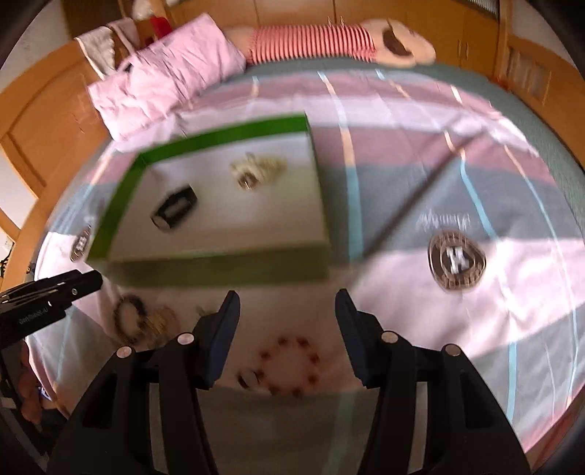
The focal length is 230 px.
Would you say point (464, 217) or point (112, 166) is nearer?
point (464, 217)

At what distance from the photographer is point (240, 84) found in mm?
586

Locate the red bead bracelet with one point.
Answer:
(289, 365)

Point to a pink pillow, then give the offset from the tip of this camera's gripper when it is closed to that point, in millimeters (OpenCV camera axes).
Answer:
[165,84], offset (-378, -505, 361)

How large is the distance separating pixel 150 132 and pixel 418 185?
2.183ft

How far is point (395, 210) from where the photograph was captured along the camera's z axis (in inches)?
10.03

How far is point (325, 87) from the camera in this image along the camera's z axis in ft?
1.61

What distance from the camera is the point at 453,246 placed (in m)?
0.22

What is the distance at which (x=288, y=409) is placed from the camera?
156 millimetres

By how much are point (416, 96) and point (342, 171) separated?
16.31 inches

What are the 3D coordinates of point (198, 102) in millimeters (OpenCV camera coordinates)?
(-274, -412, 556)

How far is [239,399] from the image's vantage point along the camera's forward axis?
0.17 metres

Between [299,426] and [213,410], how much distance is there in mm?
82

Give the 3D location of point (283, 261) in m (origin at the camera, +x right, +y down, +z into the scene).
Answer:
(-0.004, 0.019, 0.182)

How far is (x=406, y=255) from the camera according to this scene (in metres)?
0.22

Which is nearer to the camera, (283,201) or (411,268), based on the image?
(411,268)

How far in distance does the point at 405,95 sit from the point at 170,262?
0.62 meters

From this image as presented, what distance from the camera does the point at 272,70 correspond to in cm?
65.5

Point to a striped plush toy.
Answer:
(329, 40)

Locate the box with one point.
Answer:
[219,137]

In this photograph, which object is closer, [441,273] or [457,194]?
[441,273]
